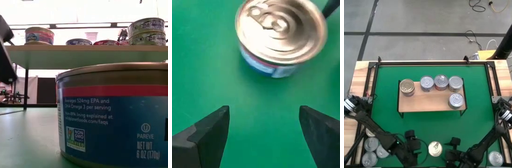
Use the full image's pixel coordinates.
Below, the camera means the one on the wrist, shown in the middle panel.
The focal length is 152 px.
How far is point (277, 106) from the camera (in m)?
0.163
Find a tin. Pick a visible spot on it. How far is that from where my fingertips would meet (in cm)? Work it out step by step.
Where the fingertips would meet: at (265, 111), depth ≈ 11.0 cm
Tin: at (280, 34), depth ≈ 13.8 cm
Ahead = object depth − fingertip depth = 13.8 − 11.0 = 2.8 cm
Right of the fingertips ≈ 1.7 cm
Down from the fingertips ≈ -6.5 cm
Distance = √(ahead² + right² + down²) = √(2.8² + 1.7² + (-6.5)²) = 7.3 cm
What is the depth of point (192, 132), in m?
0.067
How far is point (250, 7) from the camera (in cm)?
14.3
